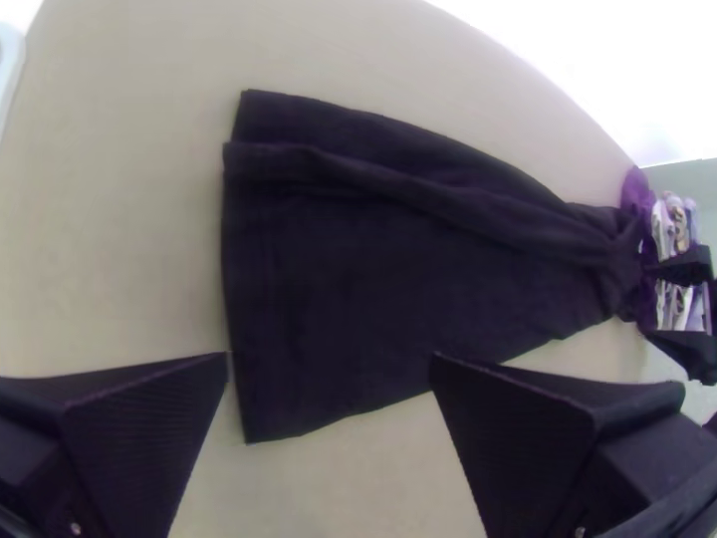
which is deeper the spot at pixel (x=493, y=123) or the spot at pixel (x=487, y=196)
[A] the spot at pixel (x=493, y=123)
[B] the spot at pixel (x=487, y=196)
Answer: A
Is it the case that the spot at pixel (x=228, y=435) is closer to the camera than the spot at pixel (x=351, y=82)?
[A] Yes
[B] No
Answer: A
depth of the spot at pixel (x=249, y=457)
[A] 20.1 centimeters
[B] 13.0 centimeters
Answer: A
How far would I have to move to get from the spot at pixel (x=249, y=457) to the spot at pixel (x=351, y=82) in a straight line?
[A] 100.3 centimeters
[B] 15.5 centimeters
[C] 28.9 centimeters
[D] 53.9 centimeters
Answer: C
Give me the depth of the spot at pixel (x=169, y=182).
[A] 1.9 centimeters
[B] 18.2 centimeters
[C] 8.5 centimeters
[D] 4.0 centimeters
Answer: B
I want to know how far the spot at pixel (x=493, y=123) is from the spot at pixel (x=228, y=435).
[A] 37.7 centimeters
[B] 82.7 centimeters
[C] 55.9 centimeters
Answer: A
